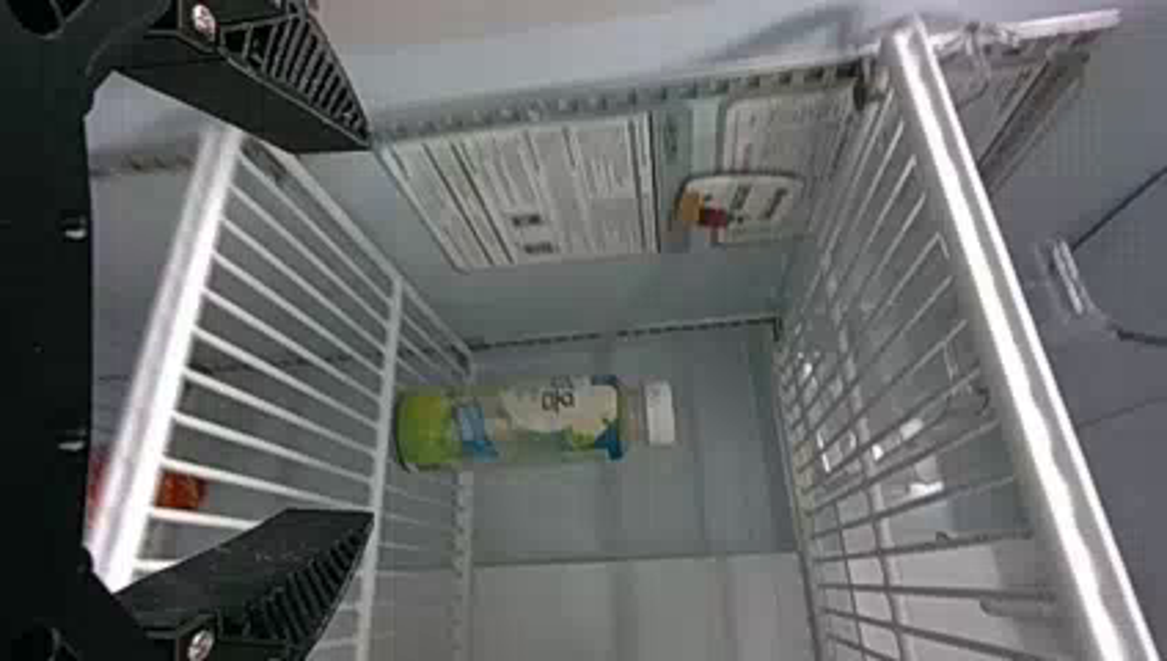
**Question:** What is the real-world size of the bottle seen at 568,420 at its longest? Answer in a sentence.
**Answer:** The length of the bottle seen at 568,420 is about 17.3 centimetres.

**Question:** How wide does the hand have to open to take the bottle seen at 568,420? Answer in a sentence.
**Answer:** The physical width of the bottle seen at 568,420 comes out to 5.3 centimetres.

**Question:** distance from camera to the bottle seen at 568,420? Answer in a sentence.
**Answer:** The camera depth at the bottle seen at 568,420 is 36.5 centimetres.

